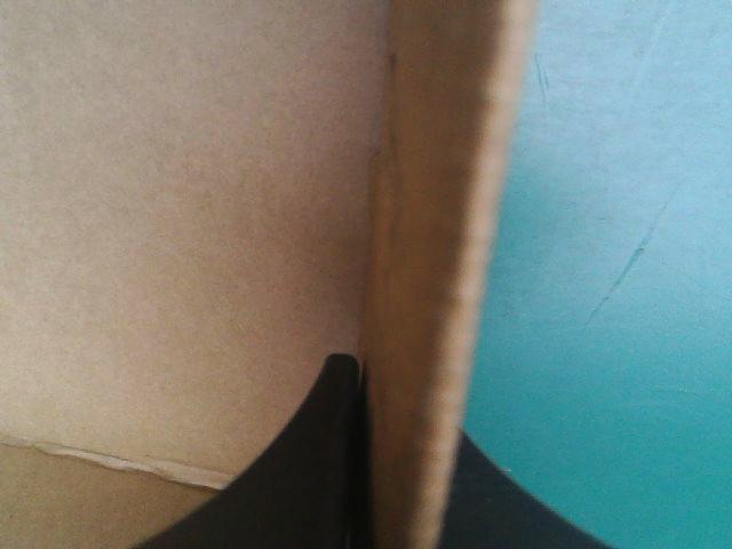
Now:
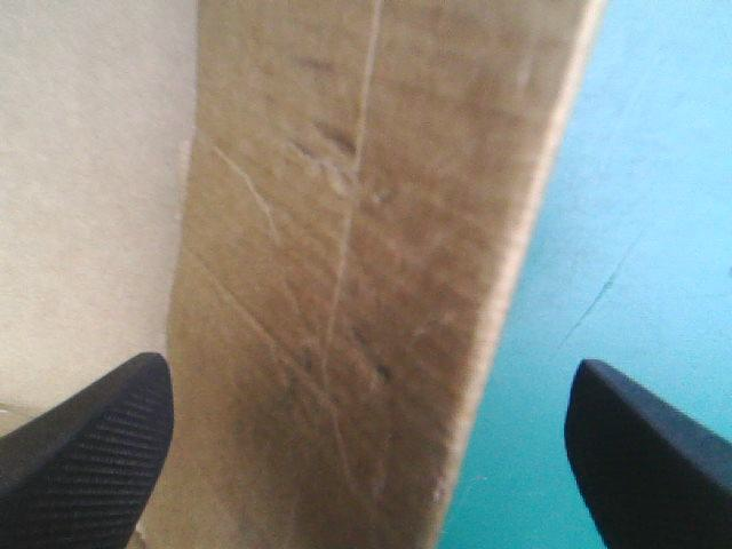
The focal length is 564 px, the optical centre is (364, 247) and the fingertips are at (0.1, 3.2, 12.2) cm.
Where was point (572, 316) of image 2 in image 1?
[600, 288]
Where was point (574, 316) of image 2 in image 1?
[602, 288]
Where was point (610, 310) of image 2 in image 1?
[644, 278]
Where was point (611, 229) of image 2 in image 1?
[640, 188]
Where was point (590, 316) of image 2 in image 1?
[621, 287]
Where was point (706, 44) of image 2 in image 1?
out of view
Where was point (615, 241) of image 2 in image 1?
[646, 202]
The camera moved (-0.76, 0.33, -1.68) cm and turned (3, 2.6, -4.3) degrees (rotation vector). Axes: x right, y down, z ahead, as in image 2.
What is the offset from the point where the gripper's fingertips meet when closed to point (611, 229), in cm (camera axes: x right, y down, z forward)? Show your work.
Match in image 1: (640, 188)
Lens distortion: small
Corrected for the turn = (640, 188) rotated by (-3, -2.6, 4.3) degrees = (611, 238)
Parallax in y = 238 - 229 = 9 px, too small to triangulate
Depth ≈ 17.0 cm
Right of the camera = (x - centre x) * depth / focal length = (611 - 364) * 17.0 / 564 = 7.4 cm
Down from the camera = (y - centre y) * depth / focal length = (229 - 247) * 17.0 / 564 = -0.5 cm
From the fingertips = (right, down, depth) - fingertips = (7.4, -0.5, 17.0) - (0.1, 3.2, 12.2) = (7.3, -3.7, 4.8) cm
Is that point where the fingertips would close? no
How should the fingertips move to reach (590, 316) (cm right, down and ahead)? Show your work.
Match in image 1: (621, 287)
Lens distortion: small
Corrected for the turn = (621, 287) rotated by (-3, -2.6, 4.3) degrees = (587, 334)
Parallax in y = 334 - 316 = 18 px
Pixels from centre = 334 - 247 = 87 px
Depth = (focal length * move down - pixels from centre * move ahead) / parallax = (564 * 0.33 - 87 * (-1.68)) / 18 = (186.12 - (-146.16)) / 18 = 332.28 / 18 = 18.5 cm
Right of the camera = (x - centre x) * depth / focal length = (590 - 364) * 18.5 / 564 = 7.4 cm
Down from the camera = (y - centre y) * depth / focal length = (316 - 247) * 18.5 / 564 = 2.3 cm
From the fingertips = (right, down, depth) - fingertips = (7.4, 2.3, 18.5) - (0.1, 3.2, 12.2) = (7.3, -0.9, 6.3) cm
Is that point where the fingertips would close? no
